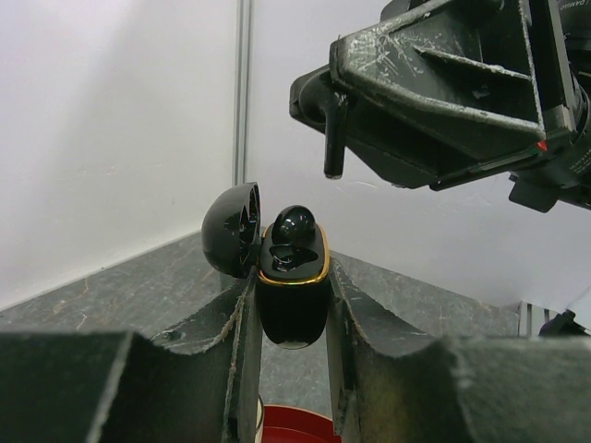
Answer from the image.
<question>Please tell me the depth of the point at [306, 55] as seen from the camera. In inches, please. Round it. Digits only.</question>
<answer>32</answer>
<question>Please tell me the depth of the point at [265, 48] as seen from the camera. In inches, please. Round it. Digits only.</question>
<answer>34</answer>
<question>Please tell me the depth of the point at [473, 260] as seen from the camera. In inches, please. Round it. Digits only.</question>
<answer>29</answer>
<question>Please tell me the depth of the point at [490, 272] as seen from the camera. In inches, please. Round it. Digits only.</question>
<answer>29</answer>
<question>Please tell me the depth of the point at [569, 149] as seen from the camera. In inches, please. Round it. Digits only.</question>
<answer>7</answer>
